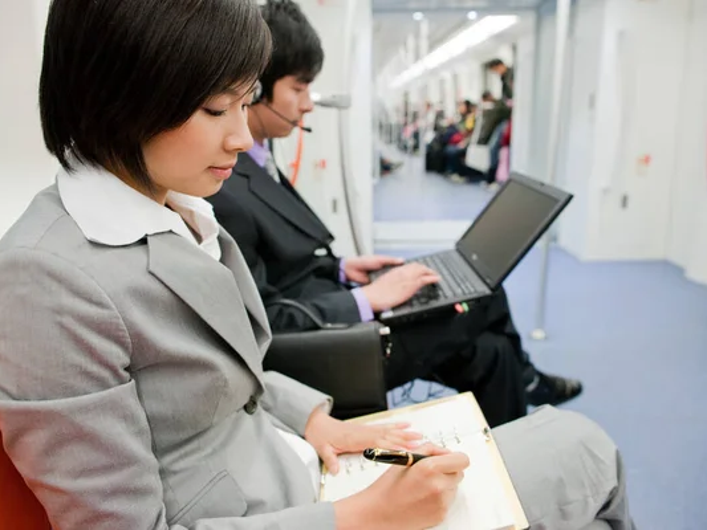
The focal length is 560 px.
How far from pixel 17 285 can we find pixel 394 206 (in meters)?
4.68

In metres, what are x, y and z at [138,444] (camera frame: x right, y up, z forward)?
(-0.23, -0.19, 0.59)

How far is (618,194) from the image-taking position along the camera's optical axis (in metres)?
4.05

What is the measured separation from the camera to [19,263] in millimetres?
533

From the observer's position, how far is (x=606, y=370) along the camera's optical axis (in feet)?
7.96

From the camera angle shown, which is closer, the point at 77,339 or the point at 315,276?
the point at 77,339

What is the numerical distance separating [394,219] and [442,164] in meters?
0.75

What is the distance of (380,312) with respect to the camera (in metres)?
1.35

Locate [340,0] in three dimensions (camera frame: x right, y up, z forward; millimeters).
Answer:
(-87, 1727, 3641)

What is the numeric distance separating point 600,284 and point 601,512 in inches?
116

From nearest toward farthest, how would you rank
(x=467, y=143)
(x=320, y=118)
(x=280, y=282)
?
(x=280, y=282) → (x=320, y=118) → (x=467, y=143)

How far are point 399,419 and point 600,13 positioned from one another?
3743 millimetres

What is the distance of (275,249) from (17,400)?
0.81 m

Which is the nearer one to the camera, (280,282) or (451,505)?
(451,505)

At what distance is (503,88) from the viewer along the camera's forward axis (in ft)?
15.6

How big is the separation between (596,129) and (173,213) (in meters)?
3.85

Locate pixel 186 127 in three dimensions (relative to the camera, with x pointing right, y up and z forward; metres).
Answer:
(-0.19, 0.16, 0.63)

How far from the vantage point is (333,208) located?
13.3ft

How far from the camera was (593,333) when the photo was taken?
2.82 metres

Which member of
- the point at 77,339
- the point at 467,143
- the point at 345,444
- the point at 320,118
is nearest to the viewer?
the point at 77,339

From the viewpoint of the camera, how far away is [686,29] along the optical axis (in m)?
3.70

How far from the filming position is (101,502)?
55cm

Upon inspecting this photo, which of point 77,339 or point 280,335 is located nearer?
point 77,339
